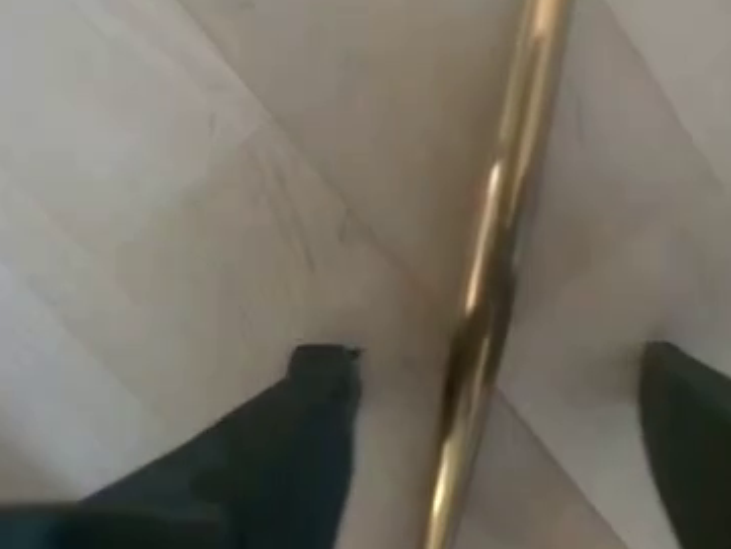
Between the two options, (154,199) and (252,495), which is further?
(154,199)

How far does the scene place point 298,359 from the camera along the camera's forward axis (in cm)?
9.3

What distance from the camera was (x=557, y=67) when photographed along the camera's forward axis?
80mm

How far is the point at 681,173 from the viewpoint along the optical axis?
8.3cm

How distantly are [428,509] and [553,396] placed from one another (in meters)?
0.026

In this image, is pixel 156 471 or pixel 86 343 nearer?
pixel 156 471

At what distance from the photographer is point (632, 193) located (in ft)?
0.276

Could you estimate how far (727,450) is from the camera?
72mm

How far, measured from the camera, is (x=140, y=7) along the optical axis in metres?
0.081

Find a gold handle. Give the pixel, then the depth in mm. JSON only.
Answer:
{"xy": [499, 244], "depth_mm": 86}

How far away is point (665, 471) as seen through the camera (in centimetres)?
8.8

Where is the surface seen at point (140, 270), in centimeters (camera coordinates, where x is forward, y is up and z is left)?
(9.1, 0.1, 3.0)

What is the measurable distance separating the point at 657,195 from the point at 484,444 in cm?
4.3

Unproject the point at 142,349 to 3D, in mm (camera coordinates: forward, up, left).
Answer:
(94, -10, 30)

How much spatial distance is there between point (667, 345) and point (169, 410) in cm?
7.2

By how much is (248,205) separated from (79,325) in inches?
1.15

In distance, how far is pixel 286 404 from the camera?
8.3 centimetres
